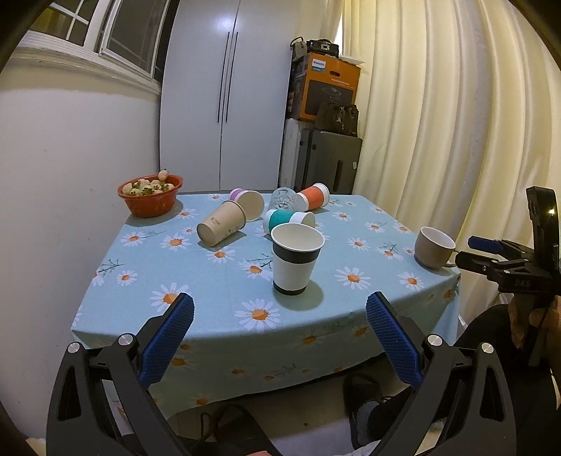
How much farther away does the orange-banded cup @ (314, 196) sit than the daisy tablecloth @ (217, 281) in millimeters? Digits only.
256
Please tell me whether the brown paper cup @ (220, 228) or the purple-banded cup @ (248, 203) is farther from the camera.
purple-banded cup
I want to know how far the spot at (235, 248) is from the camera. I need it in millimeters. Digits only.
412
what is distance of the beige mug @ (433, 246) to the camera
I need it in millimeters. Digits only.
382
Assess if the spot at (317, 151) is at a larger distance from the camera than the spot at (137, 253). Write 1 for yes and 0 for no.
1
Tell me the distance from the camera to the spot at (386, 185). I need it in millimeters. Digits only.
1209
